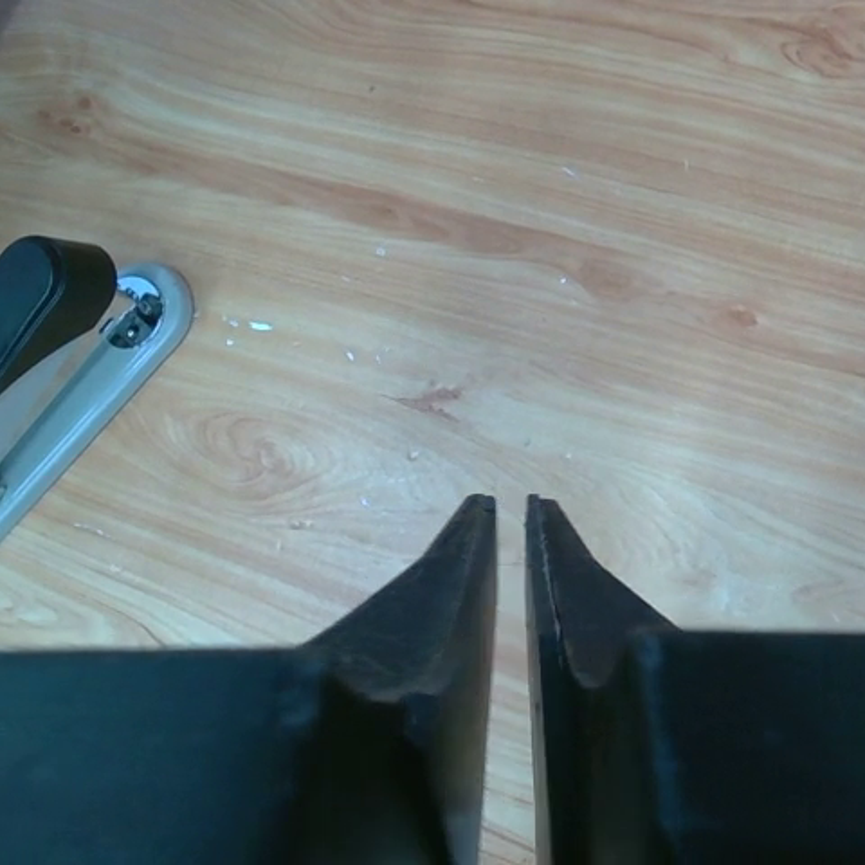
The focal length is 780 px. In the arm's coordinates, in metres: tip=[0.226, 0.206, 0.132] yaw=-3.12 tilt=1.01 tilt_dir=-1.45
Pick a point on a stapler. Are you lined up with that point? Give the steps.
Stapler: at (38, 370)
Where the gripper would land if lowered vertically: (568, 523)
Error right in the picture ~ -0.173 m
Error up in the picture ~ 0.051 m
Picture right, in the arm's axes = (cos(yaw), sin(yaw)) = (cos(-3.12), sin(-3.12)) = (-1.000, -0.022)
Picture up, in the arm's axes = (-sin(yaw), cos(yaw)) = (0.022, -1.000)
Move = error right * picture right + error up * picture up = -0.173 * (-1.000, -0.022) + 0.051 * (0.022, -1.000) = (0.174, -0.047) m
Goal = tip + move = (0.226, 0.206) + (0.174, -0.047) = (0.400, 0.159) m
Length of the move = sqrt(0.174**2 + (-0.047)**2) = 0.180 m
Lined up (within 0.02 m)? 0.180 >= 0.02, so no
